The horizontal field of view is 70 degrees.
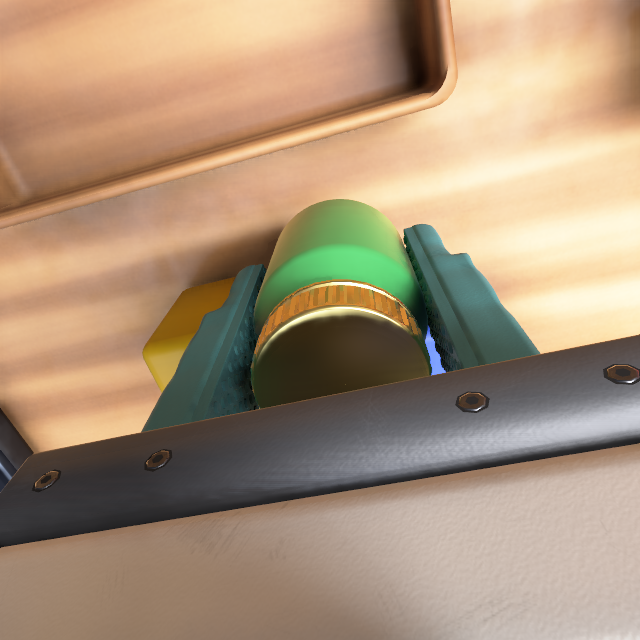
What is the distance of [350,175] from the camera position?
234mm

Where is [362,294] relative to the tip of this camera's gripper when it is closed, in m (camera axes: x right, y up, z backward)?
(0.003, -0.012, 0.069)

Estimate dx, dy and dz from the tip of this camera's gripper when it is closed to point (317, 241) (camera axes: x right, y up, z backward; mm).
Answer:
(-8, 5, 46)

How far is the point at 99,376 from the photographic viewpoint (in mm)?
299

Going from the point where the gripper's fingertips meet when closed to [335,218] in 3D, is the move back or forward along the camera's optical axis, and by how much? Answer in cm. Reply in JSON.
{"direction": "back", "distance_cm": 2.7}

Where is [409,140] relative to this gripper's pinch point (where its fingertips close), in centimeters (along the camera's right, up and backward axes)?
(3.6, 6.9, -4.0)

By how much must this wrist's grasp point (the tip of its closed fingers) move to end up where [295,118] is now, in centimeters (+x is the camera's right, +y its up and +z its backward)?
(-1.9, 7.6, -3.1)

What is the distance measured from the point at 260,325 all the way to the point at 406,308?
4.5 centimetres

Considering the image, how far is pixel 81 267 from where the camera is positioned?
0.862ft

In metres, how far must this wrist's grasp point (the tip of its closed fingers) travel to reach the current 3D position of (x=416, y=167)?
0.09

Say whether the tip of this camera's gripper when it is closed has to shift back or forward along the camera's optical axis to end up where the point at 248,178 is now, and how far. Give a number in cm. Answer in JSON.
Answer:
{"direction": "forward", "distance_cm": 5.1}

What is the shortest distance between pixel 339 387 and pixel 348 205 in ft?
0.27

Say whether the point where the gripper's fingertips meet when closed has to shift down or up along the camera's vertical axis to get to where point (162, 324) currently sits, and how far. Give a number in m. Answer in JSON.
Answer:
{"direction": "down", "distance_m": 0.021}

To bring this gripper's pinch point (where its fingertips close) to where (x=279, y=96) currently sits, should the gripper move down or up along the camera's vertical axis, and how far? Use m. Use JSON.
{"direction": "up", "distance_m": 0.085}

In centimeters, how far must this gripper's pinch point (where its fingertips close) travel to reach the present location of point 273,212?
7.8

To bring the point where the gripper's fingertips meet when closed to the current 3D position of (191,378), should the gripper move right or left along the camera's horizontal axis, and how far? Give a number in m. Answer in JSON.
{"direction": "left", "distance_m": 0.040}

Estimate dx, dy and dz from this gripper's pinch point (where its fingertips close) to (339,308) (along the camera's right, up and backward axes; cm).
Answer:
(-0.3, -1.6, 7.6)

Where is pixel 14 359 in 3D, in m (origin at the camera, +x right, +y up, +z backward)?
(-0.197, -0.025, -0.295)

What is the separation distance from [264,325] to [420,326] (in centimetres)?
4.7

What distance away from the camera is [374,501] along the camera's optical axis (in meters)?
0.06
